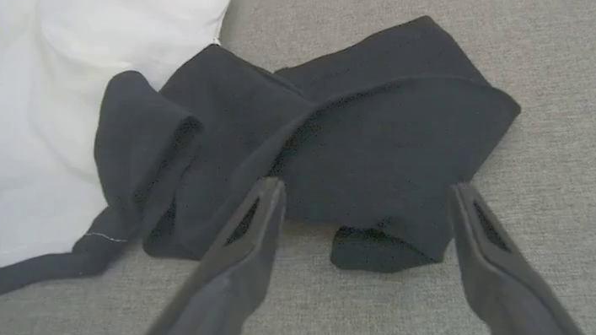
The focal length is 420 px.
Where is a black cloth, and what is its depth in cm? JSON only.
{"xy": [221, 135], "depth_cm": 20.6}
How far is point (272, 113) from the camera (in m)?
0.20
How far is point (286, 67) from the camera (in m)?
0.25
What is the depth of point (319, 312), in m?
0.16
